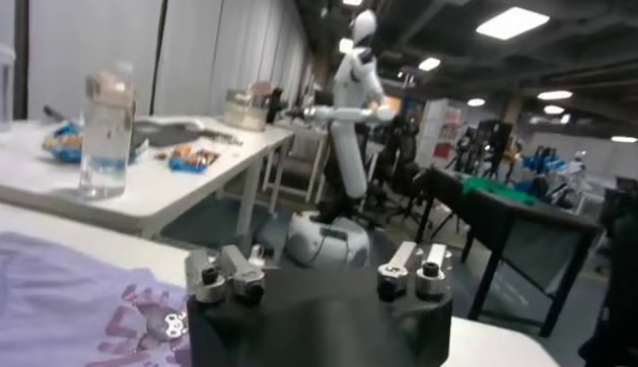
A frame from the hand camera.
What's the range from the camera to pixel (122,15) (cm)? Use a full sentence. Looking through the camera, pixel (122,15) is about 230.0 centimetres away.
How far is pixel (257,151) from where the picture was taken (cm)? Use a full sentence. From where the picture was taken, pixel (257,151) is about 142.6 centimetres away.
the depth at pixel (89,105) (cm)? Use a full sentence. From the viewpoint of this photo, pixel (89,105) is 54.7 centimetres away.
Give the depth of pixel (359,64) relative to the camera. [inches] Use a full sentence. From the lens, pixel (359,64) is about 73.9 inches away.
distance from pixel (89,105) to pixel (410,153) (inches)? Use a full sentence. A string stretched from pixel (89,105) to pixel (410,153) would measure 136.7 inches.
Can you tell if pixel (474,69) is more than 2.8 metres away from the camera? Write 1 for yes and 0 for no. 1
